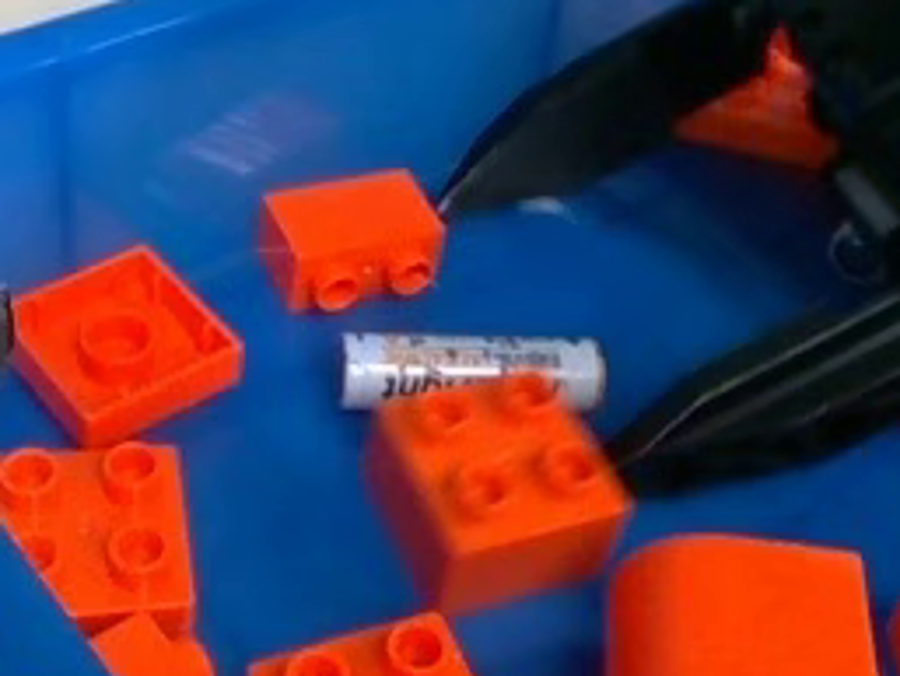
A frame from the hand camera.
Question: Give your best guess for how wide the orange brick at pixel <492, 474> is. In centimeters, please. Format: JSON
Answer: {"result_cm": 3.3}

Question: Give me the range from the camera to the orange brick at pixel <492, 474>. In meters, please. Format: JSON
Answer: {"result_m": 0.206}

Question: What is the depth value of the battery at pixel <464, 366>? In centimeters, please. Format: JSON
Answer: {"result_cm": 23.1}

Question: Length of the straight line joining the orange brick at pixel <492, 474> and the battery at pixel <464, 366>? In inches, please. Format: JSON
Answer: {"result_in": 1.1}

